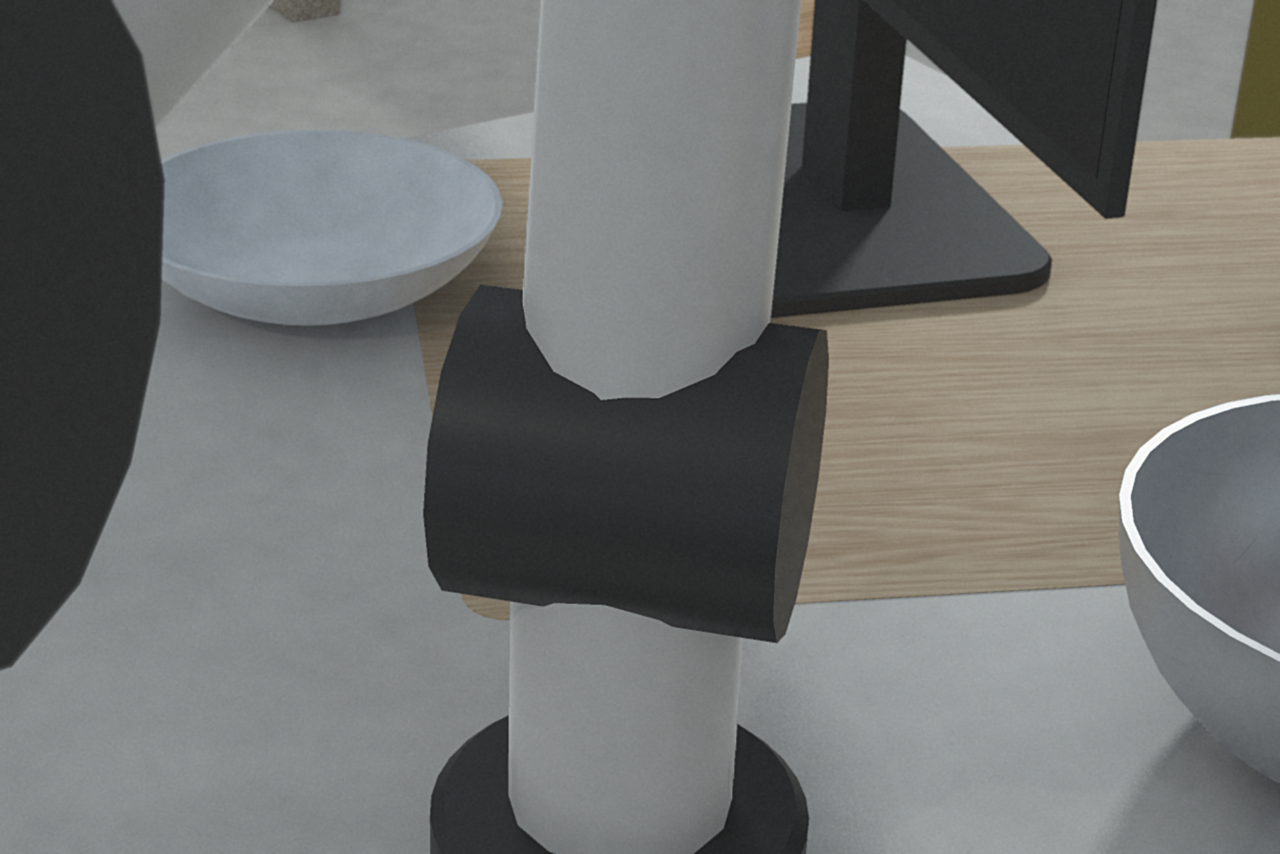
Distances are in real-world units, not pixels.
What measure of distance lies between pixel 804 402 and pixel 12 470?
13.09 inches

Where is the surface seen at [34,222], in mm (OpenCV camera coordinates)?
(-67, -23, 255)

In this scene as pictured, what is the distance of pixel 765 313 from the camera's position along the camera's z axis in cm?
58.0

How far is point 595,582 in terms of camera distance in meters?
0.577

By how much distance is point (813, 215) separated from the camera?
1.075 meters

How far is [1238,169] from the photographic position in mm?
1169

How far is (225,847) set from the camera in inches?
26.91

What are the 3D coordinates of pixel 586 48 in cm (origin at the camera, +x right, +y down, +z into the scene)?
(-1.3, -8.9, 54.2)

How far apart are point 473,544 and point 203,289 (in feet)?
1.292

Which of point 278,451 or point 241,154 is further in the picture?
point 241,154

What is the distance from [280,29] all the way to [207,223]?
118.88 inches

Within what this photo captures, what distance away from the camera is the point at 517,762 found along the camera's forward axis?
0.635m

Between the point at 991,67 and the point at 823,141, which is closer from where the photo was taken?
the point at 991,67

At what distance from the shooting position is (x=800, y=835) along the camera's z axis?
2.123 feet

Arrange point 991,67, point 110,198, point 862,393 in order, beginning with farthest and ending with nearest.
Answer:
point 862,393
point 991,67
point 110,198

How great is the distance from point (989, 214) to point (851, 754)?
41.6 cm

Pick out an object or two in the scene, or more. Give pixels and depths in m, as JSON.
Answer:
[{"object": "monitor", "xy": [928, 200], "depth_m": 1.096}]

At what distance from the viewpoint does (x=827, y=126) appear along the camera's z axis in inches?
42.76
